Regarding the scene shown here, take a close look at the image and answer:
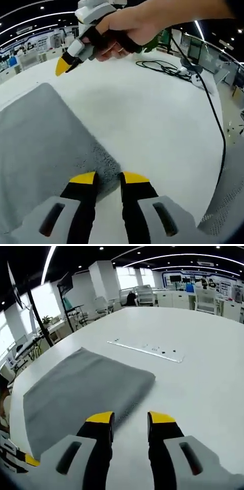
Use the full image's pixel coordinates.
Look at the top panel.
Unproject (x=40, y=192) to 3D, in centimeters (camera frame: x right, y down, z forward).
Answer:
(-10.2, 9.0, 8.5)

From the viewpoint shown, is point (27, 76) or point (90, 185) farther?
point (27, 76)

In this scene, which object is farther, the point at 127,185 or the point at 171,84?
the point at 171,84

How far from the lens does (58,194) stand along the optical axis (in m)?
0.09

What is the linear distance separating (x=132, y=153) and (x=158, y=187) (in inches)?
2.39

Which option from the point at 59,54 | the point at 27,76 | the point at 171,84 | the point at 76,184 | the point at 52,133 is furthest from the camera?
the point at 59,54

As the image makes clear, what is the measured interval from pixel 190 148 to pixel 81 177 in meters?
0.18

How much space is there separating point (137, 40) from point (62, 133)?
20.9 centimetres

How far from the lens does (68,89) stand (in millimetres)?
269

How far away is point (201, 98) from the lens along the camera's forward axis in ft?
1.02

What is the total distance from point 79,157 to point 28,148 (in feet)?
0.33

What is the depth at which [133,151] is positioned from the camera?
15.1 centimetres

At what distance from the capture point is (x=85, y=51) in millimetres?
165

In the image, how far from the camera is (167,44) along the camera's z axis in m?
1.33

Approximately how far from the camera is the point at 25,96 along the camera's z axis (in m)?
0.24

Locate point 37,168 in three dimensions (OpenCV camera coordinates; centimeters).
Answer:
(-11.9, 6.6, 10.8)

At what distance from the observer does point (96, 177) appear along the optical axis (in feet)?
0.33

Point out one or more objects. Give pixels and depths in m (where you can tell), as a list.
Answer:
- black cable (211, 101)
- white table (158, 132): 0.182 m
